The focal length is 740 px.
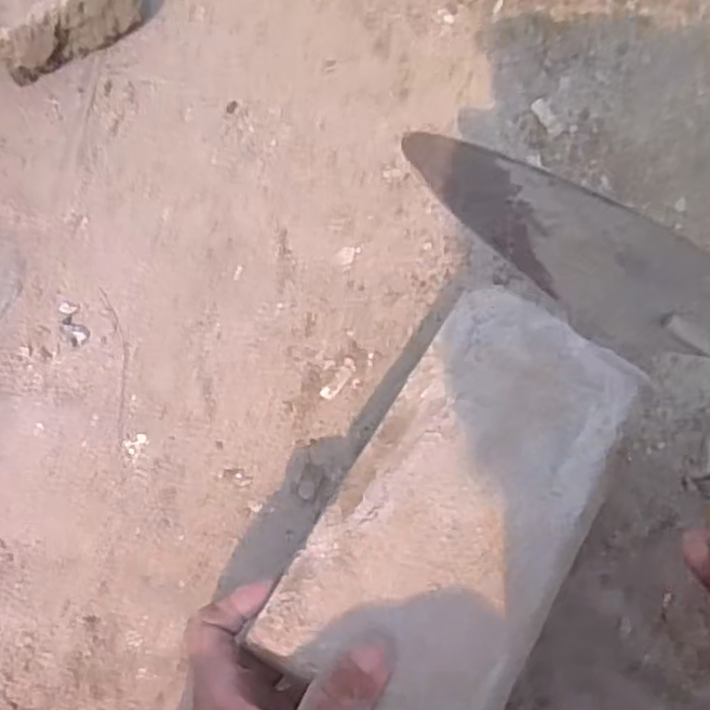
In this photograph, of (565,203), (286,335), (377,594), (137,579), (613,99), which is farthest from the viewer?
(613,99)

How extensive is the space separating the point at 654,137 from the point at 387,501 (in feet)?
1.153

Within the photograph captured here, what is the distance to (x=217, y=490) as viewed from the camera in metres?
0.469

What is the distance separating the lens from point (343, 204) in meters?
0.527

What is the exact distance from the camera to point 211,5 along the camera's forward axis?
1.824 ft

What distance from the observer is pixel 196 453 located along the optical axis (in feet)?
1.555

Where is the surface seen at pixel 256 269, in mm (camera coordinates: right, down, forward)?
(-68, -53, 510)

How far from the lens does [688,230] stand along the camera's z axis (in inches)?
20.86

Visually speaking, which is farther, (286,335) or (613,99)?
(613,99)

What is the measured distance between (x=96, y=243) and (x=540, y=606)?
36.8 cm

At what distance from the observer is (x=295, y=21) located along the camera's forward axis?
1.826ft

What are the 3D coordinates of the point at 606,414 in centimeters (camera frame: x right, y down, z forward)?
(11.6, 3.1, 36.2)

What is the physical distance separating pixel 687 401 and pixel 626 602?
0.135m

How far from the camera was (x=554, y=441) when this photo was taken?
1.150 feet

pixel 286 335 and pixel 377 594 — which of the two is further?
pixel 286 335

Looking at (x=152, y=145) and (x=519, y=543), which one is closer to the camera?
(x=519, y=543)

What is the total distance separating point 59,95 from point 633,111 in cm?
38.4

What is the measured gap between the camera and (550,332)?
0.376 m

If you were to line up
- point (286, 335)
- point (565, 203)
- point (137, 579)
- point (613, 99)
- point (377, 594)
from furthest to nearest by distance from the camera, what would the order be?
point (613, 99) > point (286, 335) > point (137, 579) > point (377, 594) > point (565, 203)

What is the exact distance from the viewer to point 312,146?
0.535 m

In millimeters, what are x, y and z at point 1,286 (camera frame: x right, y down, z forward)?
(-236, -43, 488)

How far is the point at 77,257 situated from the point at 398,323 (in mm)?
220

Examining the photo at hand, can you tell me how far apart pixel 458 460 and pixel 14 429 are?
0.977 ft
